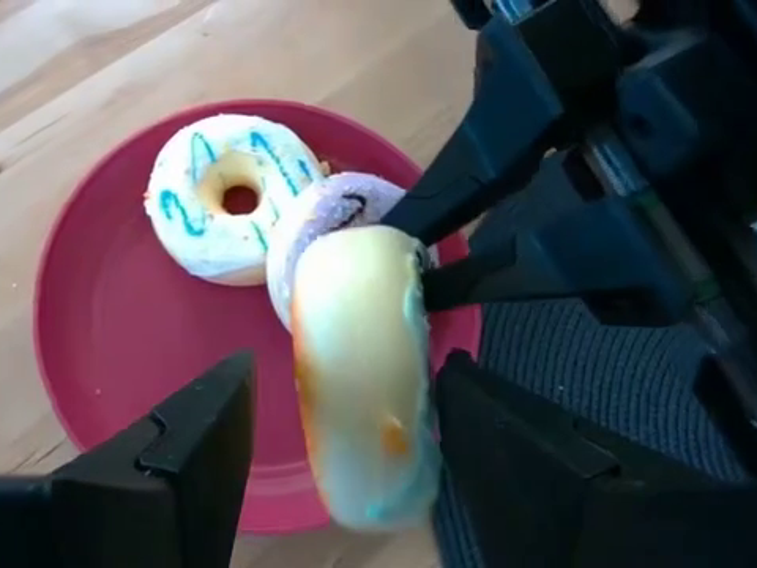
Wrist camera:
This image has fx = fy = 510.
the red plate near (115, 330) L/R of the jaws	left
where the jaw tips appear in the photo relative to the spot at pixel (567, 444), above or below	above
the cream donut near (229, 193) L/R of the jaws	left
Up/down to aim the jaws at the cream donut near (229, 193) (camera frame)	up
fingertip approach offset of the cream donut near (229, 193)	14.8 cm
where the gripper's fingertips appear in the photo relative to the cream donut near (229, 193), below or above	below
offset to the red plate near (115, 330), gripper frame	10.1 cm to the left / 4.5 cm down / 12.2 cm forward
